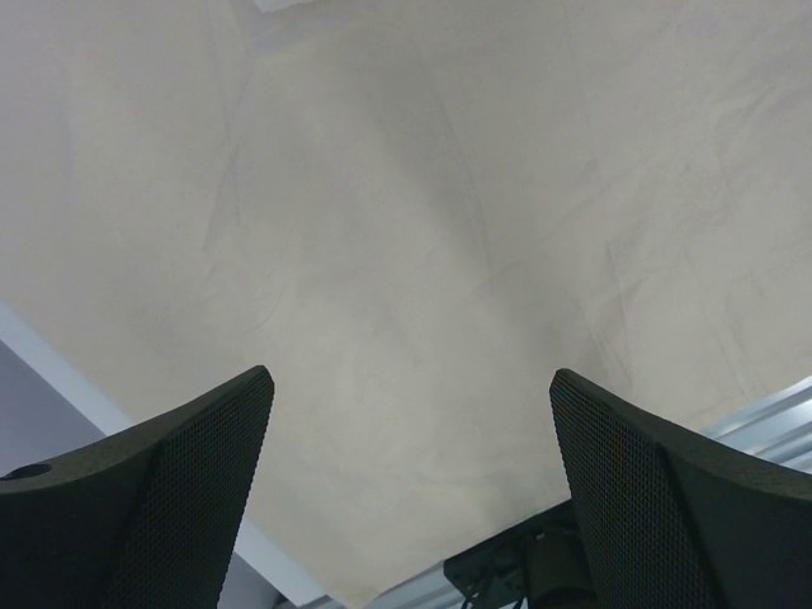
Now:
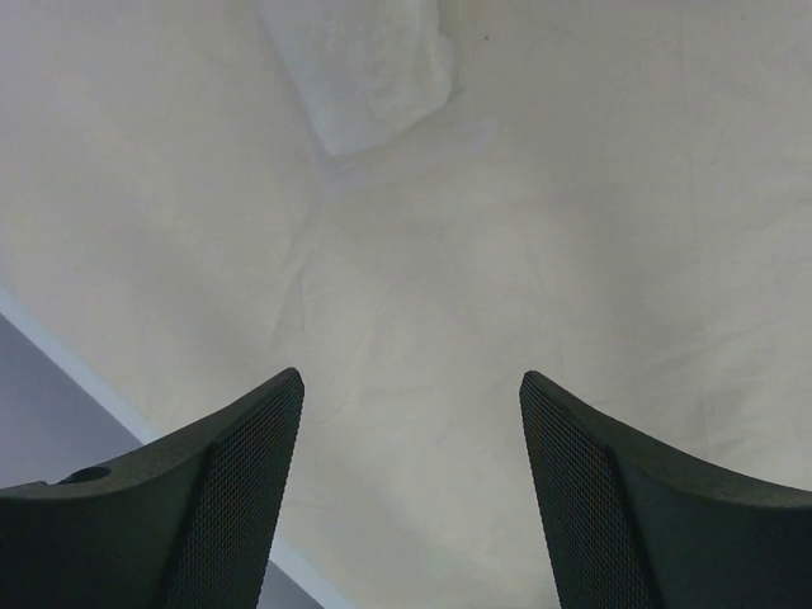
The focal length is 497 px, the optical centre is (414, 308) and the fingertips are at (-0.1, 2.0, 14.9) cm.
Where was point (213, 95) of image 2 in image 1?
out of view
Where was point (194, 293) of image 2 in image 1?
[126, 194]
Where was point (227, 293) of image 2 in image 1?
[160, 189]
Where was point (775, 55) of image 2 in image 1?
out of view
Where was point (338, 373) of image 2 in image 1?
[274, 265]
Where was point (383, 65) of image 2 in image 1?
out of view
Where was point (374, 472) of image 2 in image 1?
[316, 380]
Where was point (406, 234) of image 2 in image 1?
[333, 102]
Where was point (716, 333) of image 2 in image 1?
[608, 172]
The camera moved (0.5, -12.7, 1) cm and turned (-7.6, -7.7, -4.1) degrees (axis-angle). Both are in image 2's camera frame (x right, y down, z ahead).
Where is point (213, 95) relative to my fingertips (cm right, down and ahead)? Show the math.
Match in image 1: out of view, so can't triangulate
Depth ≈ 26.2 cm
Right of the camera = (x - centre x) * depth / focal length = (213 - 414) * 26.2 / 497 = -10.6 cm
Down from the camera = (y - centre y) * depth / focal length = (95 - 308) * 26.2 / 497 = -11.2 cm
Offset = (right, down, depth) - fingertips = (-10.6, -11.2, 26.2) - (-0.1, 2.0, 14.9) = (-10.5, -13.2, 11.3) cm
Would the fingertips close on that exact spot? no
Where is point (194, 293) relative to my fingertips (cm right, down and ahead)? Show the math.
Match in image 1: (126, 194)
Lens distortion: small
Corrected for the turn = (126, 194) rotated by (7.6, 7.7, 4.1) degrees = (210, 114)
Parallax in y = 114 - 293 = -179 px
Pixels from centre = 114 - 308 = -194 px
Depth = (focal length * move down - pixels from centre * move ahead) / parallax = (497 * (-12.7) - (-194) * 1) / (-179) = (-6311.9 - (-194)) / (-179) = -6117.9 / (-179) = 34.2 cm
Right of the camera ≈ -15.3 cm
Down from the camera ≈ -1.0 cm
Offset = (right, down, depth) - fingertips = (-15.3, -1.0, 34.2) - (-0.1, 2.0, 14.9) = (-15.2, -3.0, 19.3) cm
Would the fingertips close on that exact spot? no
